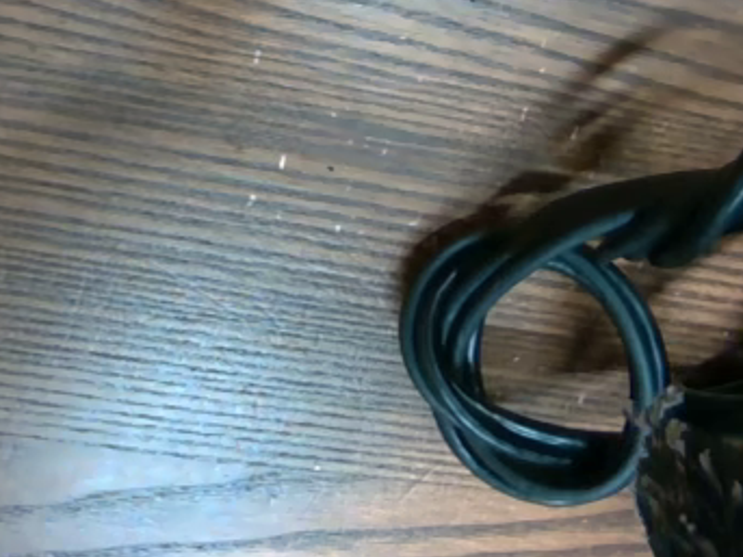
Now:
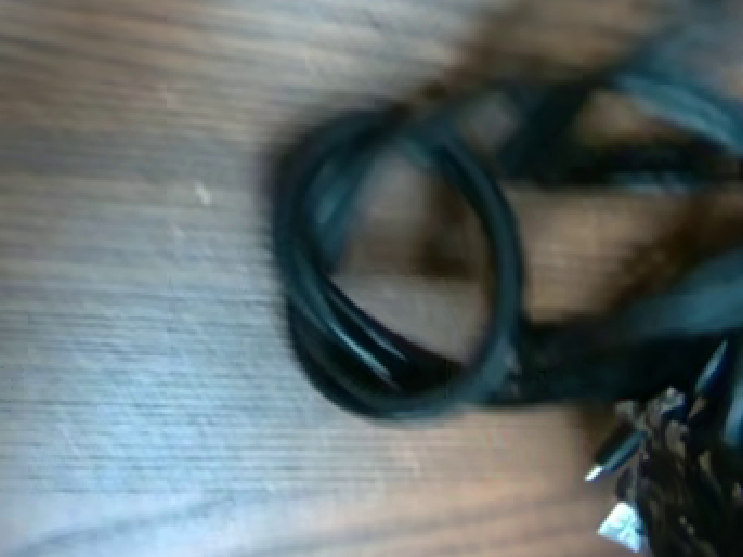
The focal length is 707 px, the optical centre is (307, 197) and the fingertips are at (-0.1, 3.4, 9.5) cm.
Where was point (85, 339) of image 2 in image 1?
[147, 294]
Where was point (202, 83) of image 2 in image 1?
[290, 43]
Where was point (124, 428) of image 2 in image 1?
[177, 389]
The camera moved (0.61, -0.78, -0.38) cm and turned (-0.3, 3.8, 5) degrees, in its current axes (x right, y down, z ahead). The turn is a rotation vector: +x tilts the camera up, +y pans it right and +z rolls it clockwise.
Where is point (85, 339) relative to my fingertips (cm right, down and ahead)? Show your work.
Same point in image 1: (147, 294)
Lens distortion: small
With the camera's turn undone = (147, 294) rotated by (0.3, -3.8, -5) degrees = (106, 308)
Disparity in y = 308 − 339 = -31 px
Pixels from centre = 308 − 197 = 111 px
Depth = (focal length × move down − pixels from centre × move ahead) ÷ disparity = (707 × (-0.78) − 111 × (-0.38)) ÷ (-31) = (-551.46 − (-42.18)) ÷ (-31) = -509.28 ÷ (-31) = 16.4 cm
Right of the camera = (x − centre x) × depth ÷ focal length = (85 − 307) × 16.4 ÷ 707 = -5.1 cm
Down from the camera = (y − centre y) × depth ÷ focal length = (339 − 197) × 16.4 ÷ 707 = 3.3 cm
From the fingertips = (right, down, depth) − fingertips = (-5.1, 3.3, 16.4) − (-0.1, 3.4, 9.5) = (-5.0, -0.1, 6.9) cm
Would closing now pinch that exact spot? no
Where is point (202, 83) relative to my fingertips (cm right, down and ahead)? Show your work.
Same point in image 1: (290, 43)
Lens distortion: small
With the camera's turn undone = (290, 43) rotated by (0.3, -3.8, -5) degrees = (229, 43)
Disparity in y = 43 − 83 = -40 px
Pixels from centre = 43 − 197 = -154 px
Depth = (focal length × move down − pixels from centre × move ahead) ÷ disparity = (707 × (-0.78) − (-154) × (-0.38)) ÷ (-40) = (-551.46 − 58.52) ÷ (-40) = -609.98 ÷ (-40) = 15.2 cm
Right of the camera = (x − centre x) × depth ÷ focal length = (202 − 307) × 15.2 ÷ 707 = -2.3 cm
Down from the camera = (y − centre y) × depth ÷ focal length = (83 − 197) × 15.2 ÷ 707 = -2.5 cm
From the fingertips = (right, down, depth) − fingertips = (-2.3, -2.5, 15.2) − (-0.1, 3.4, 9.5) = (-2.2, -5.9, 5.7) cm
Would closing now pinch that exact spot? no
